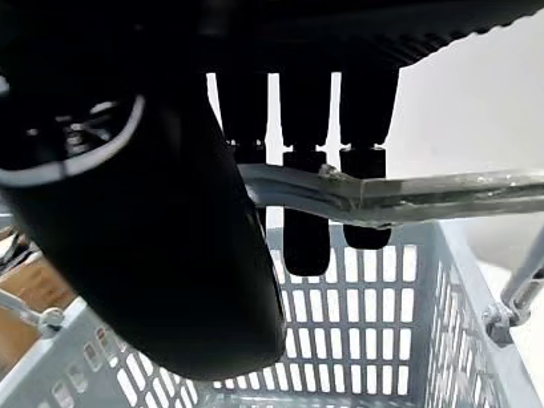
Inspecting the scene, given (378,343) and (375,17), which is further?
(378,343)

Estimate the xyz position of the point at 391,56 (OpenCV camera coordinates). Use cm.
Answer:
(2.2, -2.8, 7.4)

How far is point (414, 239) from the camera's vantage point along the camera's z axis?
0.292 m

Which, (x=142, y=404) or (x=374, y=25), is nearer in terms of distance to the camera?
(x=374, y=25)

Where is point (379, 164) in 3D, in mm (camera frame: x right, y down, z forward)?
(35, -13, 129)

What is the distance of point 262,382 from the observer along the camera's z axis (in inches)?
16.14

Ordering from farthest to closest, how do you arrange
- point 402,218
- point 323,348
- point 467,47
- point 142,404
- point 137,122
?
point 467,47 → point 323,348 → point 142,404 → point 402,218 → point 137,122

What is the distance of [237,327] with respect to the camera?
7.4 centimetres

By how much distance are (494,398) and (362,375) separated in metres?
0.221

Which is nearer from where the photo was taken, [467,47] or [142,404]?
[142,404]

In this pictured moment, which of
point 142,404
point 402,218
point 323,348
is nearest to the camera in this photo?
point 402,218

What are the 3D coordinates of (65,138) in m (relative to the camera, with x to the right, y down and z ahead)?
(-0.029, -0.009, 0.057)

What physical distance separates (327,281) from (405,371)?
110mm

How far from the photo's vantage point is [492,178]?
0.091 meters

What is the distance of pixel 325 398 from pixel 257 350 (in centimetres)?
35.4

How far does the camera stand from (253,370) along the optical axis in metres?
0.087

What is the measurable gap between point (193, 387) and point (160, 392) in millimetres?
69

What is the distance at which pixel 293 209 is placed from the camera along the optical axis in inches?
4.01

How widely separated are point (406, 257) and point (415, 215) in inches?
9.85

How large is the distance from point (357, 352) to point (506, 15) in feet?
1.162

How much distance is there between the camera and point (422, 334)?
333mm

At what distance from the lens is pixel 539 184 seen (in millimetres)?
90

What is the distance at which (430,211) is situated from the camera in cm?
8.9
